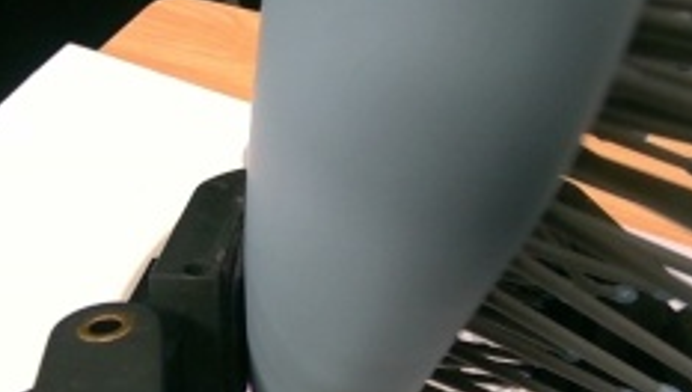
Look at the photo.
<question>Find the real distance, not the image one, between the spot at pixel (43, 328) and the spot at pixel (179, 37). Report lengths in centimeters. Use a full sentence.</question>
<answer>The distance separating the spot at pixel (43, 328) and the spot at pixel (179, 37) is roughly 25.6cm.</answer>
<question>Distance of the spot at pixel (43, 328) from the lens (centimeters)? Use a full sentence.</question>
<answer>The estimated depth of the spot at pixel (43, 328) from the camera is 32.5cm.</answer>
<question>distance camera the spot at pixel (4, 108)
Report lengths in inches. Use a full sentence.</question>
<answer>The estimated depth of the spot at pixel (4, 108) from the camera is 17.7in.</answer>
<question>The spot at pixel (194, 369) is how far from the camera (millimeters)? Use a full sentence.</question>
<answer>Seen from the camera, the spot at pixel (194, 369) lies at a depth of 78mm.</answer>
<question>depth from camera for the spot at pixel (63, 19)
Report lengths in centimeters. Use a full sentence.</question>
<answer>The z-distance from the camera to the spot at pixel (63, 19) is 115.4cm.</answer>
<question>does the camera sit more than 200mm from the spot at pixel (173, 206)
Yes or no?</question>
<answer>yes</answer>
